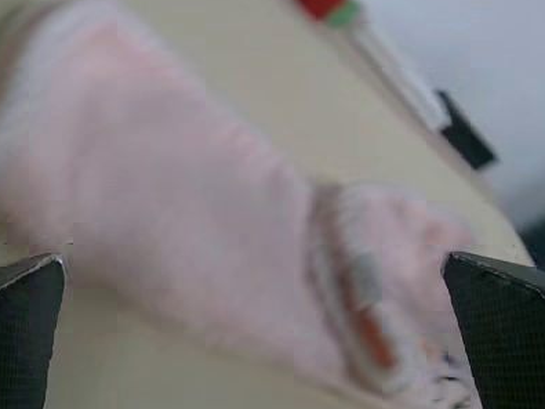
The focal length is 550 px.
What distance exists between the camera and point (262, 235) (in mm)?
232

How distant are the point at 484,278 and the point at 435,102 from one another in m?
0.76

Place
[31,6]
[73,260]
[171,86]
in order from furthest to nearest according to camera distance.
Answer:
[171,86]
[31,6]
[73,260]

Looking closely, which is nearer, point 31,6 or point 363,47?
point 31,6

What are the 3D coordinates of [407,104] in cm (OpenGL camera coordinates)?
(18.7, 14.0, -79.5)

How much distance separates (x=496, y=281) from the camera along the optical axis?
90 mm

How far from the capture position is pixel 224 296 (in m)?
0.19

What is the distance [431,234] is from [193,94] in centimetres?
16.3

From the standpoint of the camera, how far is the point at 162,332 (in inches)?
6.06

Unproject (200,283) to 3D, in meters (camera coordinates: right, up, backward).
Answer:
(-0.024, -0.027, -0.179)

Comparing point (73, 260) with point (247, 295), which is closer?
point (73, 260)

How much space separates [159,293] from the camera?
0.16 m

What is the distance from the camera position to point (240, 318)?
0.621 feet

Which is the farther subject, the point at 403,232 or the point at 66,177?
the point at 403,232

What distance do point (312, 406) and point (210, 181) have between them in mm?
95

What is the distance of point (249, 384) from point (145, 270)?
5.3 centimetres

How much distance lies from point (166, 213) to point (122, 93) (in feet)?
0.17

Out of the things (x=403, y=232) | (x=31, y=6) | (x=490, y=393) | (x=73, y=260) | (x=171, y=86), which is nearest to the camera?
(x=490, y=393)

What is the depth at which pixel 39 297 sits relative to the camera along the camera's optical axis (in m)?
0.09

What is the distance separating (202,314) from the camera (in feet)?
0.56

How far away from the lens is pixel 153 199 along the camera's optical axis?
179 mm

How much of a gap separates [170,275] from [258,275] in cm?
5.3

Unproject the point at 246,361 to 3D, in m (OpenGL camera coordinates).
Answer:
(-0.009, -0.053, -0.182)
